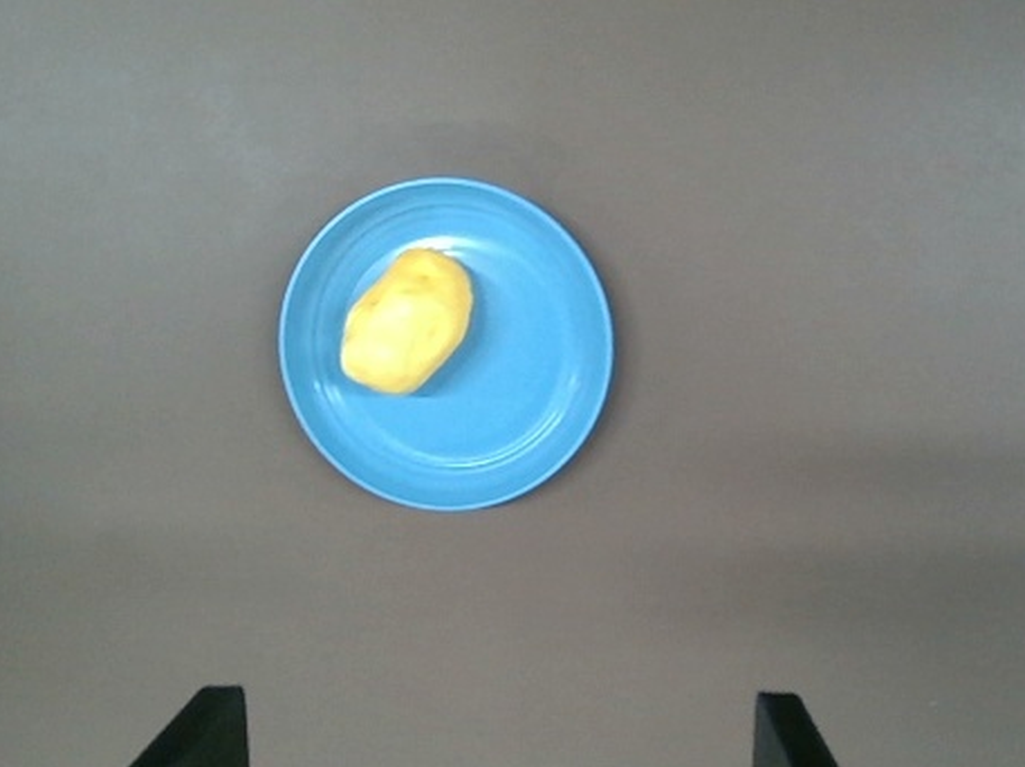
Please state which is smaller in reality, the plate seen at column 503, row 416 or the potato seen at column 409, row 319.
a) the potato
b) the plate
a
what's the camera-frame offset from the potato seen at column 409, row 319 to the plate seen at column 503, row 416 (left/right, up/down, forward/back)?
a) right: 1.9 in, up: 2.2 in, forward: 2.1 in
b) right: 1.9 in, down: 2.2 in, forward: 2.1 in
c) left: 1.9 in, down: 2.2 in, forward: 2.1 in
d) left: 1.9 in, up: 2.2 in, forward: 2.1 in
b
